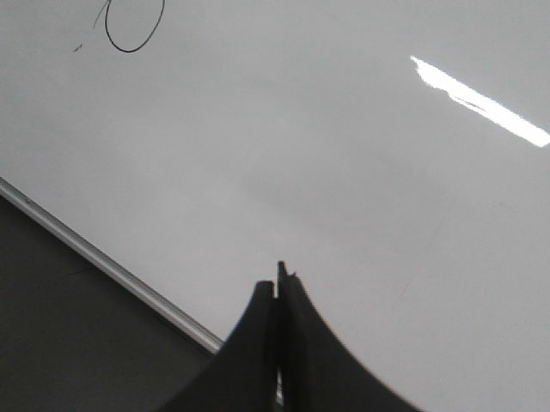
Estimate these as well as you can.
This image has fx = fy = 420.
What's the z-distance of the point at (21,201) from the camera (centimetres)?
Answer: 45.2 centimetres
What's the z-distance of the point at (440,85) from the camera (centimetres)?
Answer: 30.0 centimetres
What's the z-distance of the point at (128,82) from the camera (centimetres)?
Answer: 38.3 centimetres
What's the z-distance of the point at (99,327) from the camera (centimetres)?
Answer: 102.1 centimetres
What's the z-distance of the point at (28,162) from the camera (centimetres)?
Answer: 43.9 centimetres
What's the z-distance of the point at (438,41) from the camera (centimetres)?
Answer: 29.5 centimetres
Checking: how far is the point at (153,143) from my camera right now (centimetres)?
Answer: 38.7 centimetres
